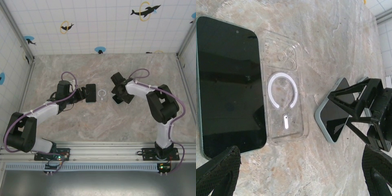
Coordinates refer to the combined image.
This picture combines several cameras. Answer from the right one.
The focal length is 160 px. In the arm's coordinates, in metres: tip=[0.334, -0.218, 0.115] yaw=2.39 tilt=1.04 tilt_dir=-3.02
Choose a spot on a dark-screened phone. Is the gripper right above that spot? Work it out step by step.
Dark-screened phone: pixel (230, 85)
Spot straight below the gripper: (225, 147)
Gap right in the image ≈ -0.005 m (as if seen from straight overhead; perspective puts the point's pixel right of the landing spot)
Gap up in the image ≈ 0.065 m
Image right, in the arm's axes = (cos(yaw), sin(yaw)) = (cos(2.39), sin(2.39)) = (-0.731, 0.683)
Image up, in the arm's axes = (-sin(yaw), cos(yaw)) = (-0.683, -0.731)
Move = gap right × image right + gap up × image up = -0.005 × (-0.731, 0.683) + 0.065 × (-0.683, -0.731) = (-0.041, -0.051) m
Target = tip + move = (0.334, -0.218) + (-0.041, -0.051) = (0.293, -0.269) m
Length of the move = √((-0.041)² + (-0.051)²) = 0.065 m
Lined up (within 0.02 m)? 0.065 ≥ 0.02, so no
